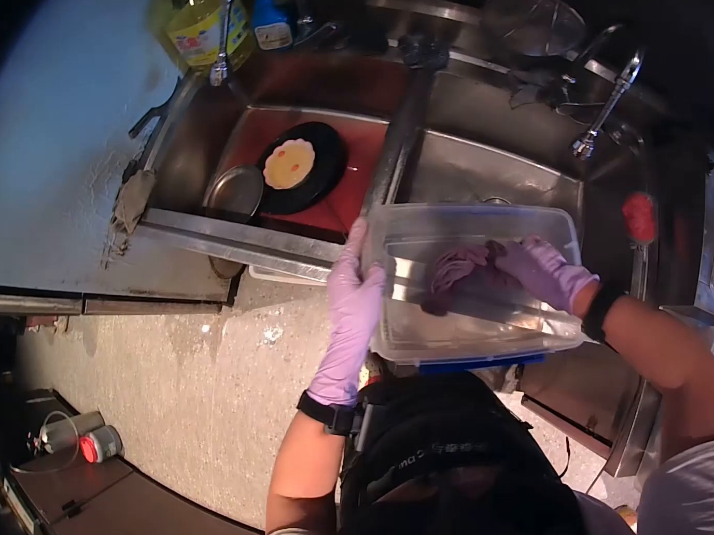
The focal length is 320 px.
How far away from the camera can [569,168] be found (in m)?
0.71

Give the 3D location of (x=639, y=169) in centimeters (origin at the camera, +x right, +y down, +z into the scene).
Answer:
(63.2, -25.2, 49.9)

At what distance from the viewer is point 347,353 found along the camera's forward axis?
35.2 cm

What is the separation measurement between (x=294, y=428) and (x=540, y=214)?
44.4 centimetres

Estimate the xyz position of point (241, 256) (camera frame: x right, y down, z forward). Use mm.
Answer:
(-205, -22, 535)

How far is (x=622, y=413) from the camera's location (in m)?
0.43

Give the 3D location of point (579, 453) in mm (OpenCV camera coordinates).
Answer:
(993, 879, 1027)

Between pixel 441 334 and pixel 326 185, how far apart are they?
62.3cm

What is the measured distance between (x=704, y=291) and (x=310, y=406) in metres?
0.70

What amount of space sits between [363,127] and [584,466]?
1671 mm

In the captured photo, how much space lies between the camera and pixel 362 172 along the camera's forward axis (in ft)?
2.53

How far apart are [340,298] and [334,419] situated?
0.14 meters

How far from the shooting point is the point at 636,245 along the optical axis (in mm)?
465

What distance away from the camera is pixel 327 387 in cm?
33.6

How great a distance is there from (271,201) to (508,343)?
0.79m

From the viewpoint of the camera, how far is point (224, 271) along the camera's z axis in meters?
1.16

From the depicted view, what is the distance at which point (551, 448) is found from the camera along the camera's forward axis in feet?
3.47

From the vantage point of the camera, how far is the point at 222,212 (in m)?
0.80
